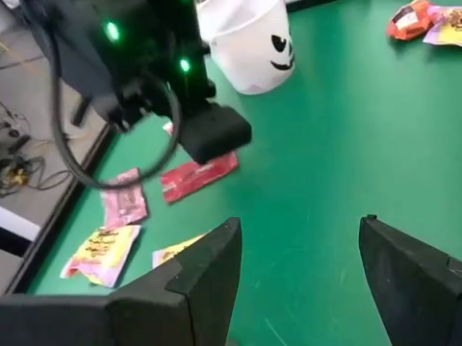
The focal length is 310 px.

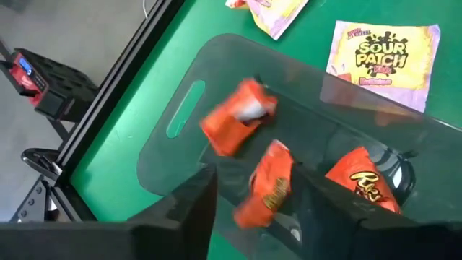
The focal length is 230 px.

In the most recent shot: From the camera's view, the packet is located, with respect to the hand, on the right.
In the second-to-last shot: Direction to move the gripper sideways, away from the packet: right.
